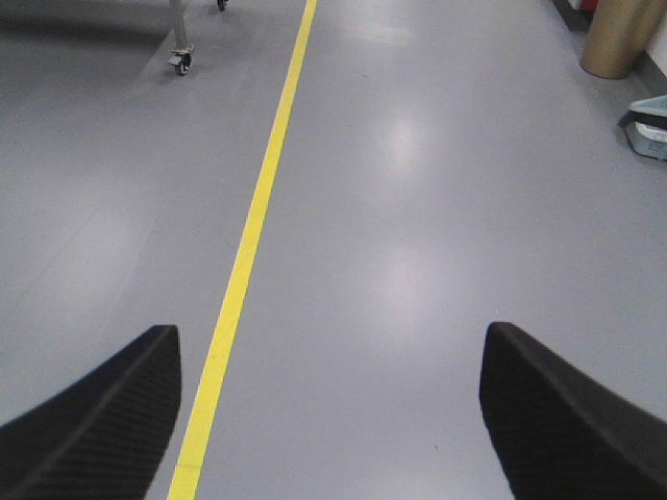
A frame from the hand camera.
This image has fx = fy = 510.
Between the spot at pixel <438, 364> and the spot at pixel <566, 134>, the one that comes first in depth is the spot at pixel <438, 364>.
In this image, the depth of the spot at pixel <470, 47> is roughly 262 cm.
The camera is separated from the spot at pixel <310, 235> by 159 cm.
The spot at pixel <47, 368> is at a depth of 122 cm.
